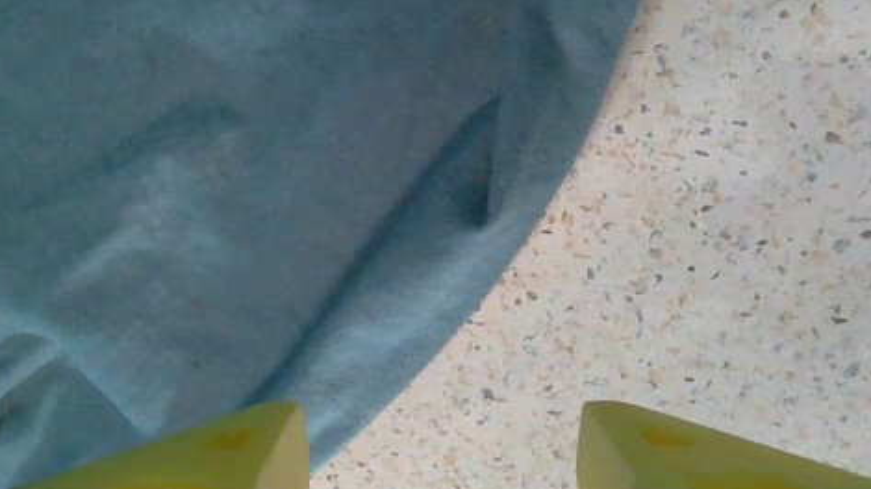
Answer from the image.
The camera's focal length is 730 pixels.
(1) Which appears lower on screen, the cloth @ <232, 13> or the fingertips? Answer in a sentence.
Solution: In the camera image, the fingertips appear lower than the cloth @ <232, 13>.
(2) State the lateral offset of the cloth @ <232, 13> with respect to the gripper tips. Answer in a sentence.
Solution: Lining my fingers up with the cloth @ <232, 13> takes a sideways move of 72 millimetres to the left.
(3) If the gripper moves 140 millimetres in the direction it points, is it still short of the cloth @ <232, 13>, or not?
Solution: yes
